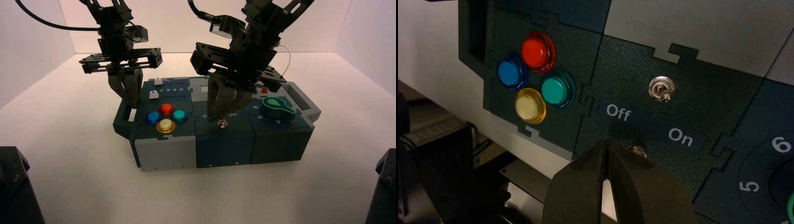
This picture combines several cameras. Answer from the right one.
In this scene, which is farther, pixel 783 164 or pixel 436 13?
pixel 436 13

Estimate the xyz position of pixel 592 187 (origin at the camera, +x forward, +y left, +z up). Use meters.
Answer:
(0.075, 0.001, -0.029)

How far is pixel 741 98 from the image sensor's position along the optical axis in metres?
0.117

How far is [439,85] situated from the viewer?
362 mm

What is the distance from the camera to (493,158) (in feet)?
1.585

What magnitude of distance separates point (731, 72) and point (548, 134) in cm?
14.4

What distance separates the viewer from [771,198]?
0.401 feet

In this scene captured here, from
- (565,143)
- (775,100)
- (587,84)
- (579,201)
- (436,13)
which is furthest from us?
(436,13)

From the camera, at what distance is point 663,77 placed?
0.129 metres

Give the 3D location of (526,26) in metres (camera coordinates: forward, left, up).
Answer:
(0.161, 0.055, 0.068)

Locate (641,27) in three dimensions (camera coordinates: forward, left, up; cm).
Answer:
(12.9, -3.1, 5.4)

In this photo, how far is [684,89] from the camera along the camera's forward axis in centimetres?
12.8

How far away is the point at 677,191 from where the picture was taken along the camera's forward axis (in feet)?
0.234

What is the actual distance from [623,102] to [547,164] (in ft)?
0.681

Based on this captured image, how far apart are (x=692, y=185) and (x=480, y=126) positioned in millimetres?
337

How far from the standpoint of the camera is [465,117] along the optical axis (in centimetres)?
35.4

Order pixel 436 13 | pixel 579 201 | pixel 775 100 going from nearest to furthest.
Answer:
pixel 579 201, pixel 775 100, pixel 436 13

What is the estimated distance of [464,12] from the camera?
0.182m

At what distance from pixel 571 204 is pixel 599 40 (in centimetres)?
11.0

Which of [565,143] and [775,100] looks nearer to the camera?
[775,100]

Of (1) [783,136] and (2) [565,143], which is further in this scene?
(2) [565,143]

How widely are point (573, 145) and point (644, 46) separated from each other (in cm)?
9.8

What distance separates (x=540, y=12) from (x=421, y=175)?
28.8 cm
